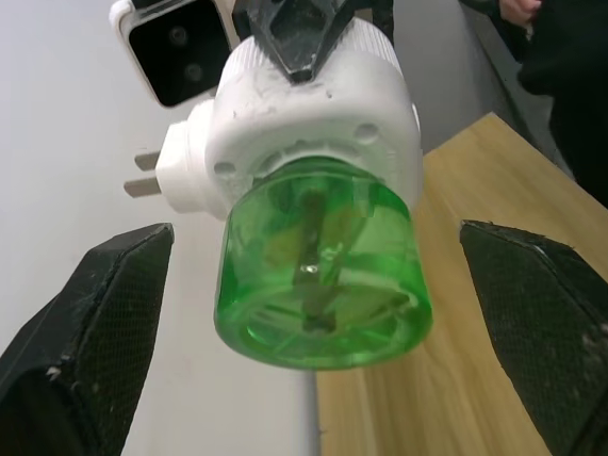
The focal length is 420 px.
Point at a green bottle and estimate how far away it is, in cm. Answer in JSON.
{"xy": [322, 291], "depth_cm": 7.9}
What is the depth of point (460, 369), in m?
0.326
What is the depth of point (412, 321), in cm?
8.6
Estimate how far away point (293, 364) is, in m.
0.098
